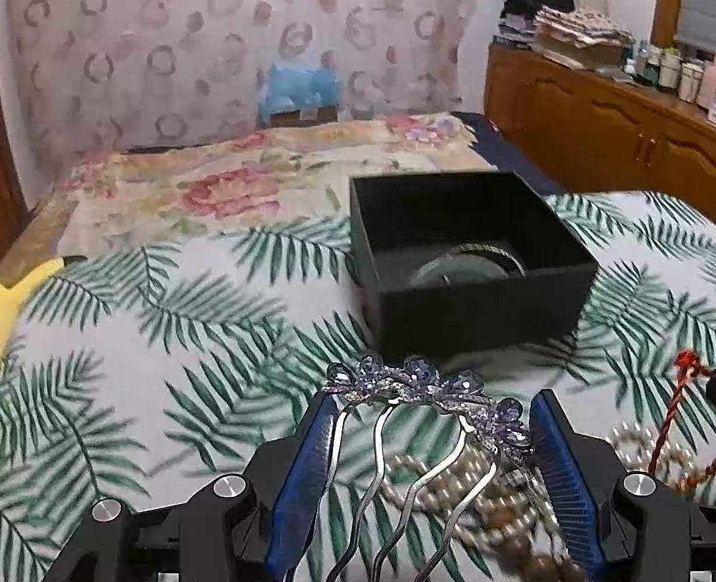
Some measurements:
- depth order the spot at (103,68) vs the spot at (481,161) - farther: The spot at (103,68)
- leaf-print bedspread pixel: (151,376)
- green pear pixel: No green pear in this image
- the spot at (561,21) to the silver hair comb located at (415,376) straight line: 192 cm
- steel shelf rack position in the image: Not found
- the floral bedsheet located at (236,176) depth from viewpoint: 116 cm
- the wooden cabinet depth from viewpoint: 115 cm
